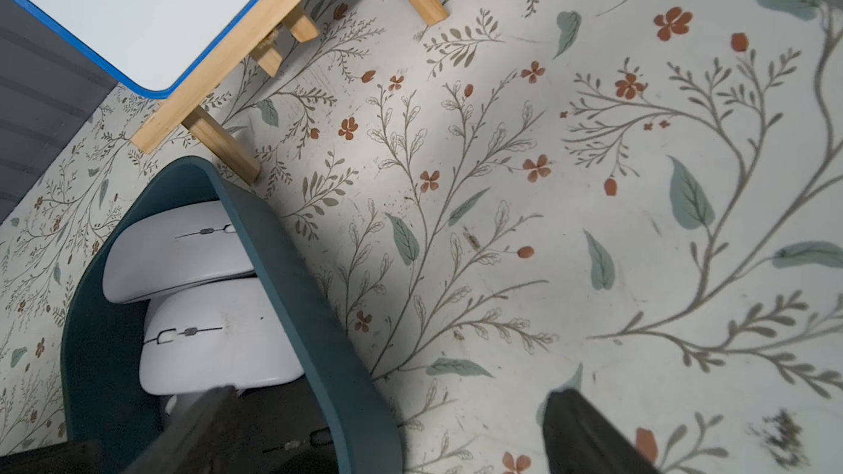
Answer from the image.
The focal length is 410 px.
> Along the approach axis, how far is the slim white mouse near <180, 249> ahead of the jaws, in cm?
About 15.2 cm
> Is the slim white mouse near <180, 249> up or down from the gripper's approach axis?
Down
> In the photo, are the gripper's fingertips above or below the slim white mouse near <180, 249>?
Below
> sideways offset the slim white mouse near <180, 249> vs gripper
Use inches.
5.5 in to the left
